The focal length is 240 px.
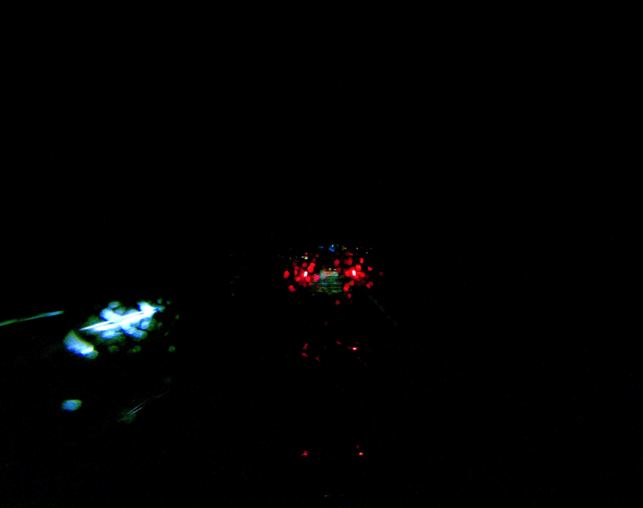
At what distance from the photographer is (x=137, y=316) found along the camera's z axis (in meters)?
4.04

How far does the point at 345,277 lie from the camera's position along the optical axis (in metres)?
7.37

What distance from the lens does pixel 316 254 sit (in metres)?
7.37

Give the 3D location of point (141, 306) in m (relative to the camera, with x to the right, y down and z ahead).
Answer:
(-3.18, 0.92, 4.15)

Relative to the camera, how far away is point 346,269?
739cm

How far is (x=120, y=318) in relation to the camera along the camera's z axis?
406cm

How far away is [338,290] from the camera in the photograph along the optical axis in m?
7.34

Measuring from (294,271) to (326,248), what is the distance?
4.07 feet

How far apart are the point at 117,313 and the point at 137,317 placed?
1.23 ft

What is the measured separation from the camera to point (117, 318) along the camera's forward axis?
407 centimetres

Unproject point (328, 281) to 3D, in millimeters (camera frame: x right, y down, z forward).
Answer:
(71, 881, 7371)

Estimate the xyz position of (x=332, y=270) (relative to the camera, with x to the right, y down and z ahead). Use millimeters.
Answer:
(187, 560, 7401)

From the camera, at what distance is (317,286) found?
737 centimetres

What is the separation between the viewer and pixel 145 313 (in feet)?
13.6
